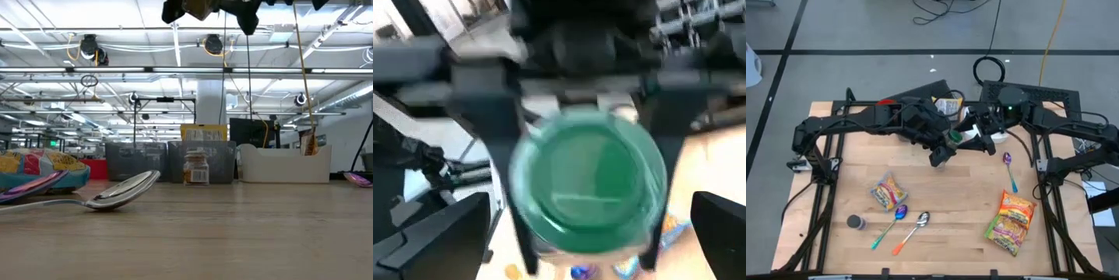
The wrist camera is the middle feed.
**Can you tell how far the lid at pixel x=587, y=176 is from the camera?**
about 9.5 cm

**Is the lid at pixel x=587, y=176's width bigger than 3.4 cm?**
yes

